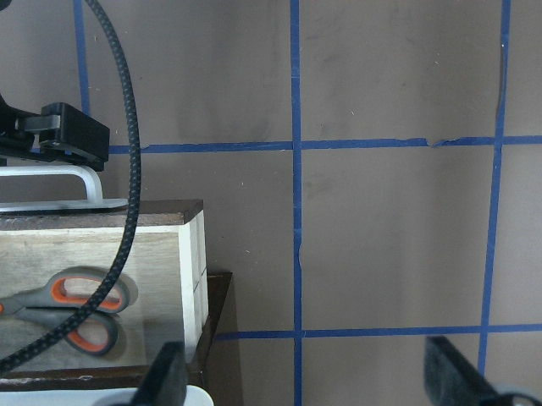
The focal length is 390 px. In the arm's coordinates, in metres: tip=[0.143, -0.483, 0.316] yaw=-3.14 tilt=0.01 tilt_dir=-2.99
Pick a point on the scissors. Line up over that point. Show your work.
Scissors: at (47, 304)
Going straight down, the gripper lands at: (283, 224)
Offset right in the image ≈ -0.200 m
Offset up in the image ≈ -0.039 m
Image right, in the arm's axes = (cos(yaw), sin(yaw)) = (cos(-3.14), sin(-3.14)) = (-1.000, -0.002)
Image up, in the arm's axes = (-sin(yaw), cos(yaw)) = (0.002, -1.000)
Move = offset right * image right + offset up * image up = -0.200 * (-1.000, -0.002) + (-0.039) * (0.002, -1.000) = (0.200, 0.039) m
Target = tip + move = (0.143, -0.483) + (0.200, 0.039) = (0.343, -0.444) m
Length of the move = sqrt(0.200^2 + 0.039^2) = 0.204 m
Lined up before the move (within 0.02 m)? 0.204 >= 0.02, so no
